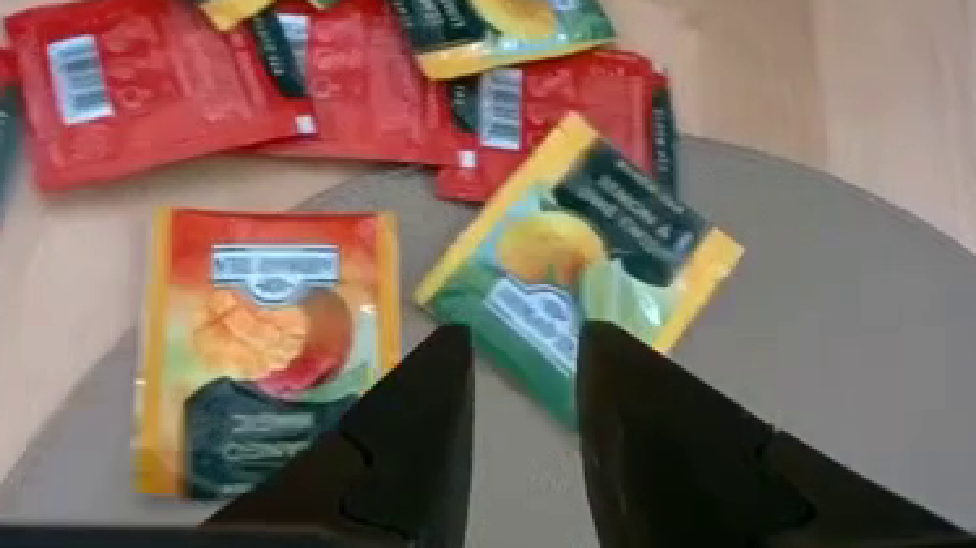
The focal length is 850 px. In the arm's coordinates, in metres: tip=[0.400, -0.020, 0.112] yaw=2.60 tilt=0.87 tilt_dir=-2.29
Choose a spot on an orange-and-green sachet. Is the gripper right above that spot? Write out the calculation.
Orange-and-green sachet: pixel (262, 343)
Where the gripper would land: (399, 518)
Offset right in the image ~ -0.039 m
Offset up in the image ~ 0.041 m
Image right, in the arm's axes = (cos(yaw), sin(yaw)) = (cos(2.60), sin(2.60)) = (-0.857, 0.516)
Image up, in the arm's axes = (-sin(yaw), cos(yaw)) = (-0.516, -0.857)
Move = offset right * image right + offset up * image up = -0.039 * (-0.857, 0.516) + 0.041 * (-0.516, -0.857) = (0.012, -0.055) m
Goal = tip + move = (0.400, -0.020) + (0.012, -0.055) = (0.412, -0.075) m
Length of the move = sqrt(0.012**2 + (-0.055)**2) = 0.056 m
Lined up (within 0.02 m)? 0.056 >= 0.02, so no
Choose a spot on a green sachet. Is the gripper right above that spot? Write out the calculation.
Green sachet: pixel (580, 259)
Where the gripper would land: (399, 518)
Offset right in the image ~ 0.047 m
Offset up in the image ~ 0.071 m
Image right, in the arm's axes = (cos(yaw), sin(yaw)) = (cos(2.60), sin(2.60)) = (-0.857, 0.516)
Image up, in the arm's axes = (-sin(yaw), cos(yaw)) = (-0.516, -0.857)
Move = offset right * image right + offset up * image up = 0.047 * (-0.857, 0.516) + 0.071 * (-0.516, -0.857) = (-0.077, -0.037) m
Goal = tip + move = (0.400, -0.020) + (-0.077, -0.037) = (0.323, -0.057) m
Length of the move = sqrt((-0.077)**2 + (-0.037)**2) = 0.085 m
Lined up (within 0.02 m)? 0.085 >= 0.02, so no
